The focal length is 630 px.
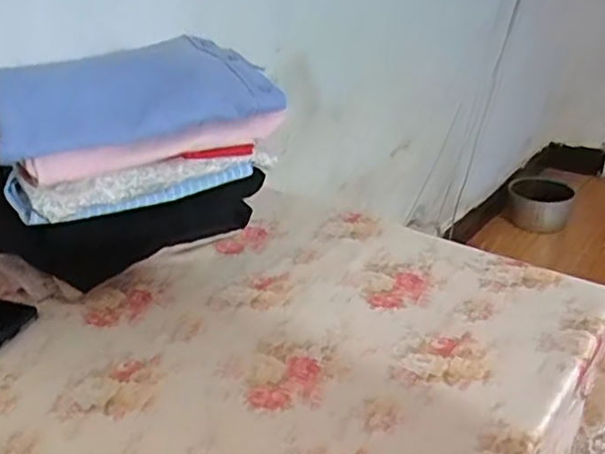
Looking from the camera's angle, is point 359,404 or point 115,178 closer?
point 359,404

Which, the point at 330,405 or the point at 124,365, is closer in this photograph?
the point at 330,405

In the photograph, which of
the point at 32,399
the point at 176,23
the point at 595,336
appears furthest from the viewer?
the point at 176,23

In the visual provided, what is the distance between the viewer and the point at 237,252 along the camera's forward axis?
30.52 inches

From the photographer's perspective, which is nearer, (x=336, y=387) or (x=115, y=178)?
(x=336, y=387)

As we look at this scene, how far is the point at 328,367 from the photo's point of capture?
0.566 meters

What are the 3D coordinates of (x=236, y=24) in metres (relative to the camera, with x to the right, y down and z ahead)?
(-0.139, -0.427, 1.336)

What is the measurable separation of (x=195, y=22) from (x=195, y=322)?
2.962 feet

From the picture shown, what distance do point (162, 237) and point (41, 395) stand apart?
0.710 ft

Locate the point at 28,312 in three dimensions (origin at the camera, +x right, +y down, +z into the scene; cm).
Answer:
(-28.1, 8.8, 64.0)

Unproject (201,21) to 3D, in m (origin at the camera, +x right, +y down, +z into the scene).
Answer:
(-0.215, -0.436, 1.343)

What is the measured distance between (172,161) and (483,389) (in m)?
0.372

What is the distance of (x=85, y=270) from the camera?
2.081ft

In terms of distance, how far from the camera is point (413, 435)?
0.489 meters

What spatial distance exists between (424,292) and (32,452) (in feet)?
1.346

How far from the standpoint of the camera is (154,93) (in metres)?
0.701

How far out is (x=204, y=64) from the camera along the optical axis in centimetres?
73.0

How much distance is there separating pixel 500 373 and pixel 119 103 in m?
0.475

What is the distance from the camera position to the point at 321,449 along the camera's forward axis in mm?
474

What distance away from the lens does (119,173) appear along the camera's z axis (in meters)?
0.622

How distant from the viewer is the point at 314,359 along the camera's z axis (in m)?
0.577

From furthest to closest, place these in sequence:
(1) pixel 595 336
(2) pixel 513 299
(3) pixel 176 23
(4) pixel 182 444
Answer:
(3) pixel 176 23, (2) pixel 513 299, (1) pixel 595 336, (4) pixel 182 444
